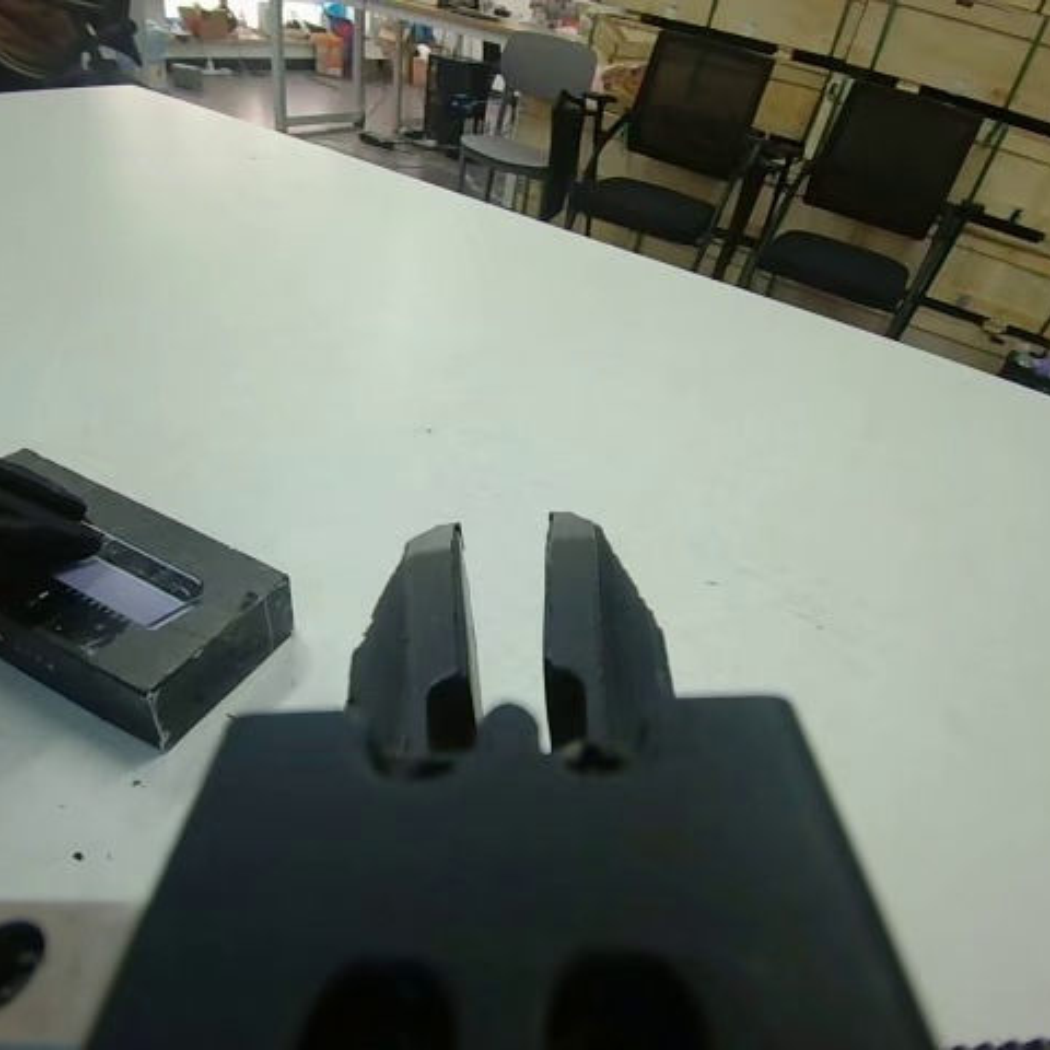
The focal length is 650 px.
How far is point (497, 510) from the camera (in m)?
0.28
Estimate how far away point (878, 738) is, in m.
0.22
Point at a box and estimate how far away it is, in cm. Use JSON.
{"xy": [173, 655], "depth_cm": 17.3}
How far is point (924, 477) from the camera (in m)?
0.37
